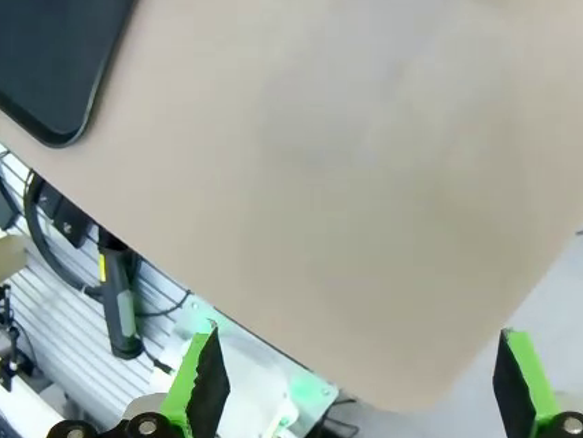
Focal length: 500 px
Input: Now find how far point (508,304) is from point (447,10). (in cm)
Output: 24.2 centimeters
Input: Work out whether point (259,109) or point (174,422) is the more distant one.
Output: Point (259,109)
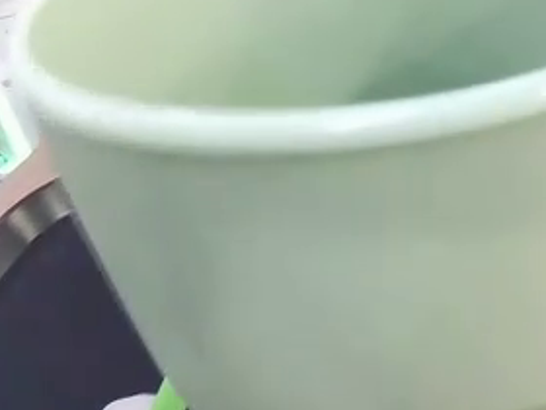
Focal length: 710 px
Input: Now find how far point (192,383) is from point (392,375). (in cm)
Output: 2.8 centimeters
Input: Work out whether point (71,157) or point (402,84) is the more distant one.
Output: Point (402,84)
